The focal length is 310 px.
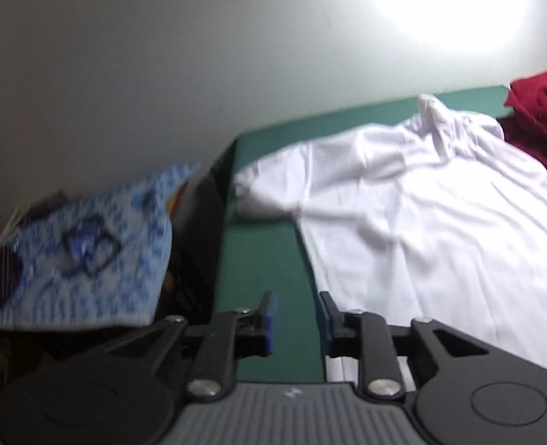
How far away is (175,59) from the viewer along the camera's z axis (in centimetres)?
64.3

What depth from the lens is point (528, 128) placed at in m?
0.402

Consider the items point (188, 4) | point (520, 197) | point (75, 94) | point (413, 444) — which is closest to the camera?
point (413, 444)

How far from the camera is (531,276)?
0.832ft

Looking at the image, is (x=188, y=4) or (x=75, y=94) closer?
(x=188, y=4)

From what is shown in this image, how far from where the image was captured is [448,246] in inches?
12.80

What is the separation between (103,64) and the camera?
2.039 feet

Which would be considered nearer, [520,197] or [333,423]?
[333,423]

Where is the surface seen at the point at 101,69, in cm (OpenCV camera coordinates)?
(-44.4, -38.6, 62.8)

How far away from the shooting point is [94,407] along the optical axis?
1.94 inches

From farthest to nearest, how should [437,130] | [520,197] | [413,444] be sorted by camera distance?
1. [437,130]
2. [520,197]
3. [413,444]

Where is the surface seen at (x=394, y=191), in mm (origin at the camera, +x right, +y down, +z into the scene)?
(177, -45, 429)

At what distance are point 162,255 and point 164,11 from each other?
55.0 centimetres

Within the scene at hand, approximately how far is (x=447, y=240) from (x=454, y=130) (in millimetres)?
251

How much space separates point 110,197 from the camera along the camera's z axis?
2.393 feet

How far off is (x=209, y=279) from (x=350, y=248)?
680mm

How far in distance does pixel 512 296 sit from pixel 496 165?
0.254 meters

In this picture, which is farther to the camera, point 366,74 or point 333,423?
point 366,74

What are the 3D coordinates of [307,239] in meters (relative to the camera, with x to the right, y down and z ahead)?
(0.044, 0.022, 0.402)

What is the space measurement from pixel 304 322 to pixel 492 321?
0.653ft

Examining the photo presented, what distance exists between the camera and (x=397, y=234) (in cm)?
35.8

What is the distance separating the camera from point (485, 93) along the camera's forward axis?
65.0 cm

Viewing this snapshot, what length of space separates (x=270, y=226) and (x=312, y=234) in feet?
0.248
